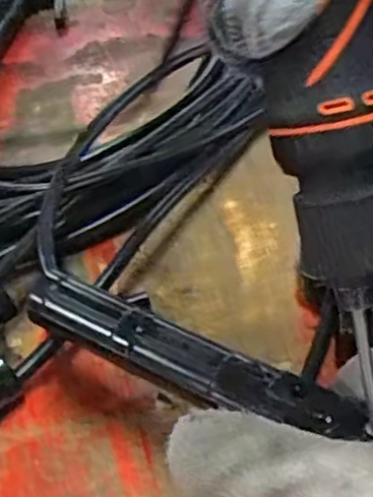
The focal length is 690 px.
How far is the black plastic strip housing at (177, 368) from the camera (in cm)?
29.4
